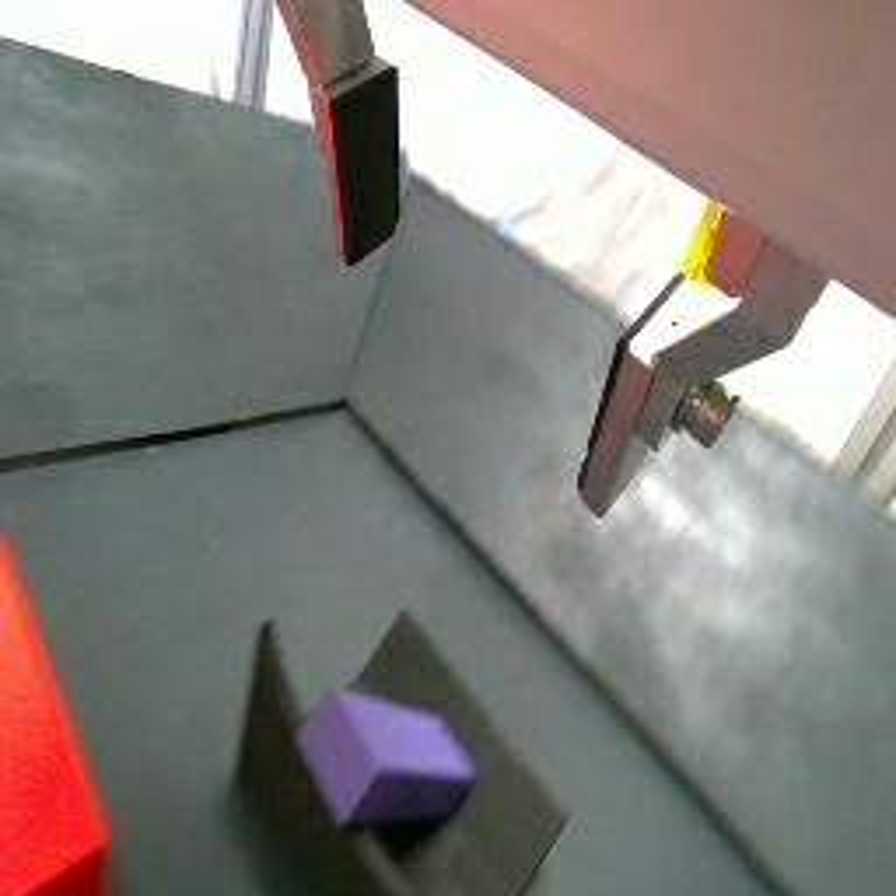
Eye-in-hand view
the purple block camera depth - 19.3 cm
